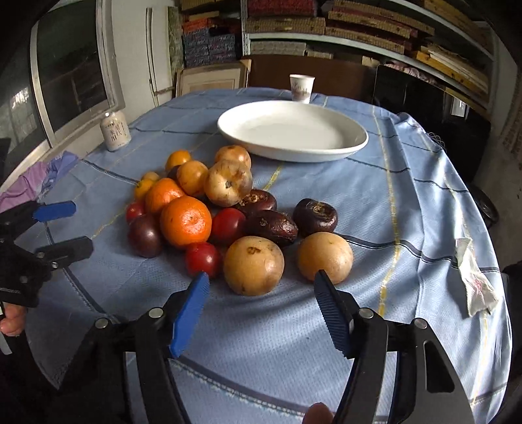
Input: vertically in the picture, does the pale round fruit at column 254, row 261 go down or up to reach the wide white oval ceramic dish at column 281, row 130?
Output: Up.
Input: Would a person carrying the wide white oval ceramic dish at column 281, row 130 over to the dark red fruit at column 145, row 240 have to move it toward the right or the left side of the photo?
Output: Left.
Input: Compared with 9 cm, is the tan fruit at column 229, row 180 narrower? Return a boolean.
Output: True
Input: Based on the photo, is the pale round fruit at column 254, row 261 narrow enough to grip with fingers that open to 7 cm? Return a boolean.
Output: True
